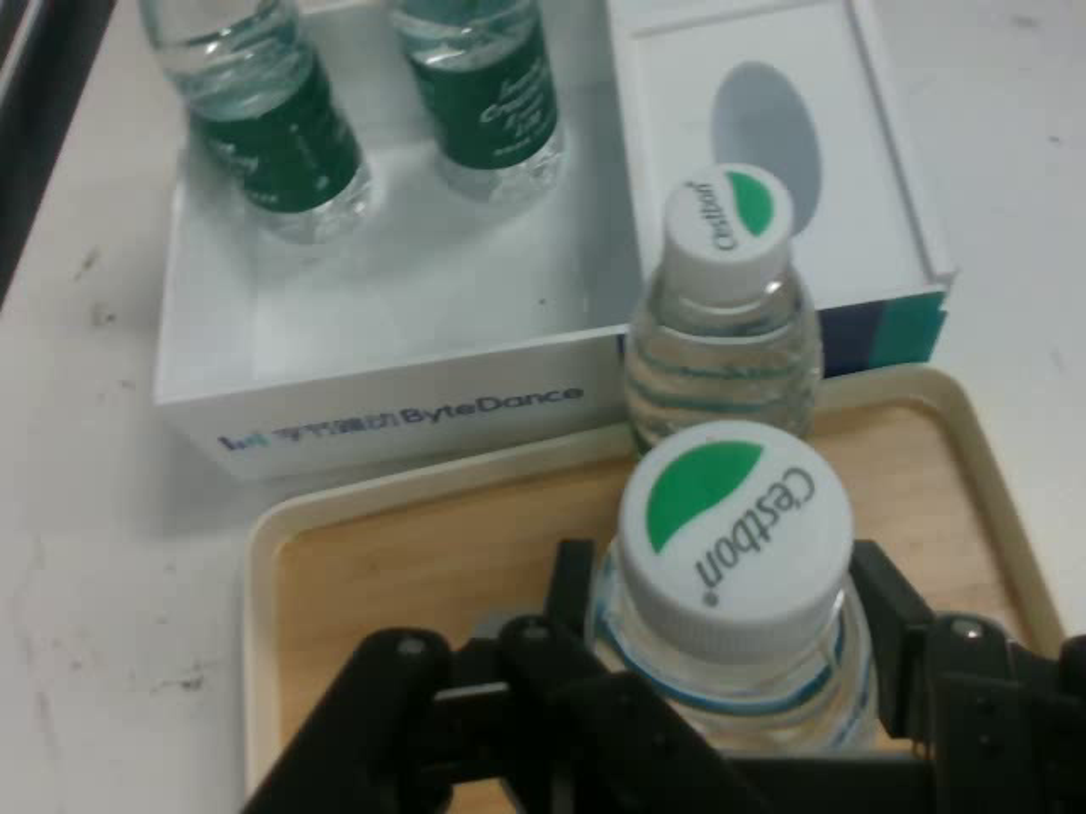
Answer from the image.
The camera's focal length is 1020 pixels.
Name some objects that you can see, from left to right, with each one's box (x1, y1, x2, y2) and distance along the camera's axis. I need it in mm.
- white cardboard box: [156, 0, 949, 478], 479 mm
- wooden tray: [244, 366, 1064, 789], 428 mm

